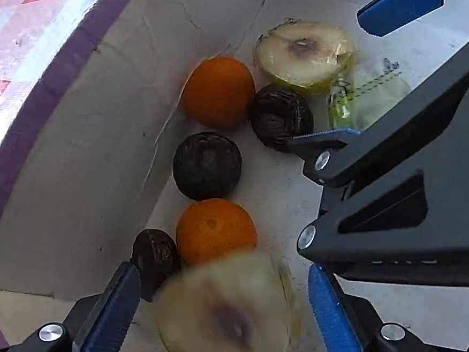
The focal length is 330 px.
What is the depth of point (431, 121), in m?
0.07
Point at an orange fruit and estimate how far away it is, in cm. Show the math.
Pixel: (213, 227)
Endpoints: (176, 239), (250, 217)
Apparent size = √((250 − 176)² + (239 − 217)²) = 77 px
True size ≈ 3.9 cm
Distance from the camera = focal length × true size ÷ apparent size = 330 × 3.9 ÷ 77 = 16.7 cm
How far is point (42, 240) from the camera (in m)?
0.12
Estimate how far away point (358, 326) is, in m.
0.08
